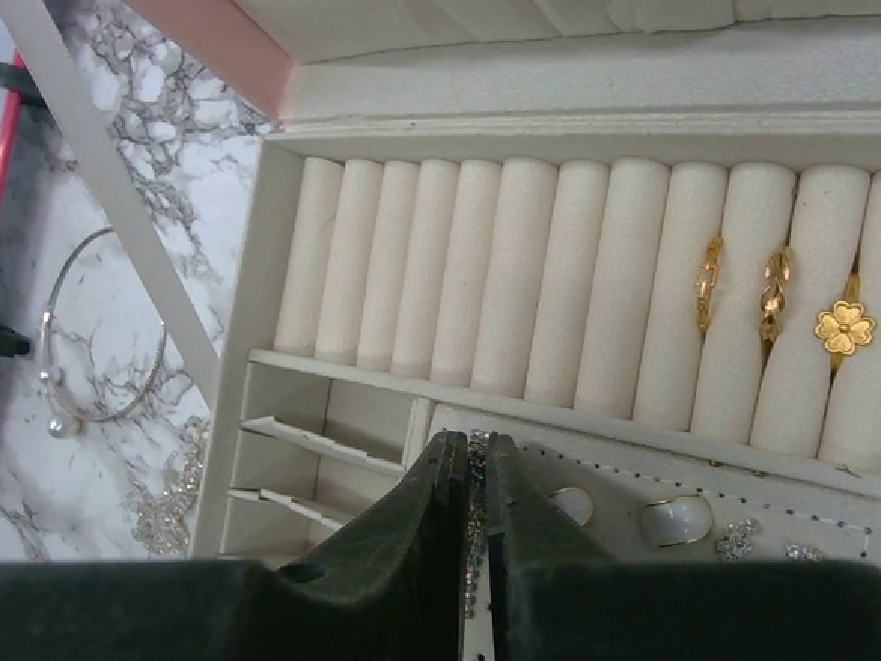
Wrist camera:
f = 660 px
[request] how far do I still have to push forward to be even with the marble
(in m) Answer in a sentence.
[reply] Ignoring sideways offset, the marble is ahead of the fingertips along the tool axis by 0.103 m.
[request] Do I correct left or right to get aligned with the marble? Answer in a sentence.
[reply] To bring the tool in line with the marble, nudge it left.
